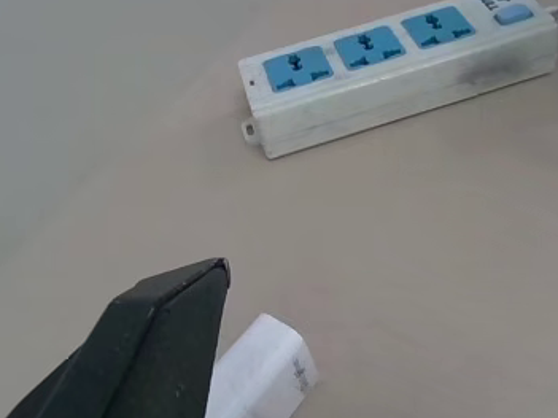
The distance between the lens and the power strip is 0.326 m.
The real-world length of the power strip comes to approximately 0.169 m.
